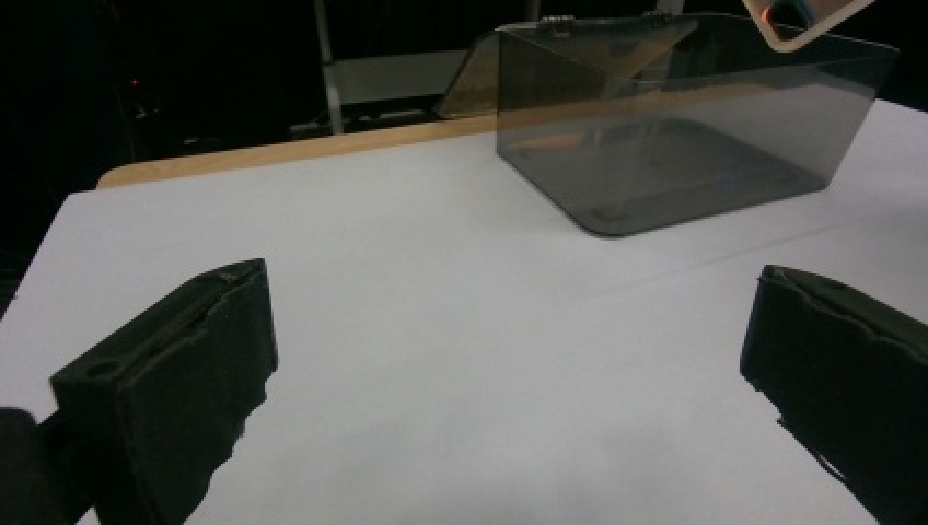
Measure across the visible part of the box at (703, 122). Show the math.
Real size ≈ 25.9 cm
Opposite edges: (497, 129), (864, 117)
Size in pixels = √((864 - 497)² + (129 - 117)²) = 367 px
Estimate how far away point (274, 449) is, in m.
0.184
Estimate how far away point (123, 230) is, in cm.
30.8
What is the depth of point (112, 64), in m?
0.996
